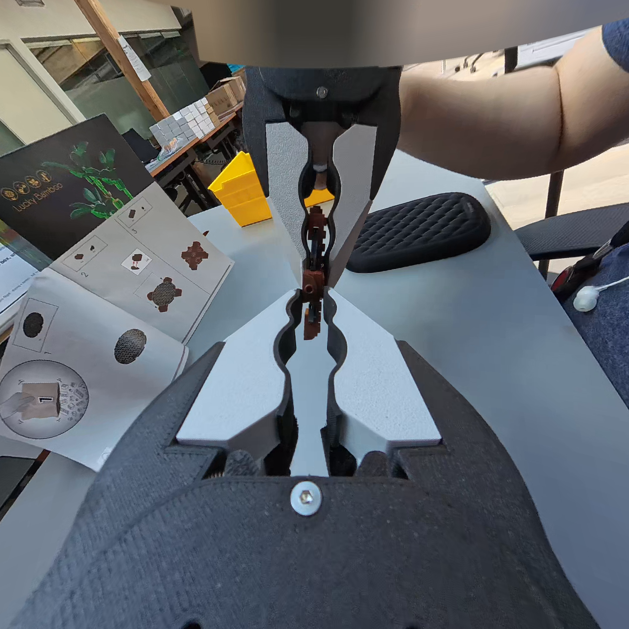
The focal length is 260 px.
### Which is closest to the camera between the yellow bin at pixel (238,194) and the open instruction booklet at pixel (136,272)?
The open instruction booklet, it seems.

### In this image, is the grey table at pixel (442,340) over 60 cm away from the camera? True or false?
False

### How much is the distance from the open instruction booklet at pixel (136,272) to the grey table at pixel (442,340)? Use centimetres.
39.7 cm

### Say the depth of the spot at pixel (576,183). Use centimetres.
Around 134.7 cm.

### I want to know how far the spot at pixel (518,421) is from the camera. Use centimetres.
The depth is 18.6 cm.

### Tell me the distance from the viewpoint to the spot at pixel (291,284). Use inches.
The depth is 15.5 in.

